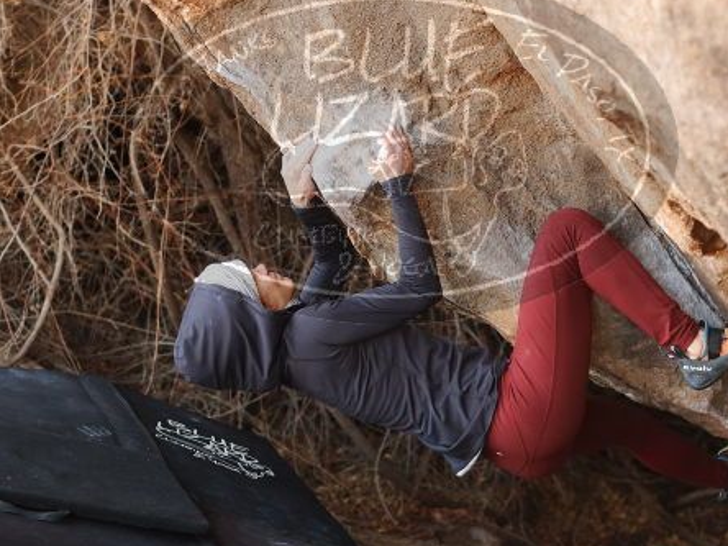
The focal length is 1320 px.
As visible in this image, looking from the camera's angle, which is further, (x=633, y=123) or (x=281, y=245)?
(x=281, y=245)

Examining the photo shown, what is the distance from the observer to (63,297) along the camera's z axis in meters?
4.70

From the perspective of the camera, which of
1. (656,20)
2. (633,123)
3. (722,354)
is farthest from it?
(722,354)

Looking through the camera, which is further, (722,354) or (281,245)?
(281,245)

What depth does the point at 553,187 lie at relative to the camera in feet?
10.1

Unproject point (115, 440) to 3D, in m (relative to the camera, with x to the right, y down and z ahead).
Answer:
(-0.59, 0.40, 3.12)

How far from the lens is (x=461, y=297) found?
10.5 ft

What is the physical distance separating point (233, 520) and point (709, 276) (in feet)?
3.87

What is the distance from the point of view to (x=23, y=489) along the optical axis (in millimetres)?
2620

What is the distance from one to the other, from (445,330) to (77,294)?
1311 millimetres

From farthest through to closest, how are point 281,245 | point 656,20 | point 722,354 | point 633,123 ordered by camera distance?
point 281,245
point 722,354
point 633,123
point 656,20

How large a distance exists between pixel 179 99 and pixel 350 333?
1.47m

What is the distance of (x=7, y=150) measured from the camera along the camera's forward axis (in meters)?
4.18

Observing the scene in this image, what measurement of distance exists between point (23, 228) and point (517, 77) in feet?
6.89

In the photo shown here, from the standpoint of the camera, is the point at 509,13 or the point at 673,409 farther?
the point at 673,409

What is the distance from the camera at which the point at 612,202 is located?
300 centimetres

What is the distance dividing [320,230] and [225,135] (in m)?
1.32

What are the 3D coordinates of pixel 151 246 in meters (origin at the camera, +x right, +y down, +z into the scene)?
(-0.70, -0.09, 4.37)

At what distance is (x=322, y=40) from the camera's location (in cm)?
302

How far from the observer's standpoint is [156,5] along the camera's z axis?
3.04 m

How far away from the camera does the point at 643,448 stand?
3395mm

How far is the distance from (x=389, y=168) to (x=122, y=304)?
2.06 meters

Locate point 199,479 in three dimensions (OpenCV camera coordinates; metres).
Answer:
(-0.39, 0.49, 3.15)
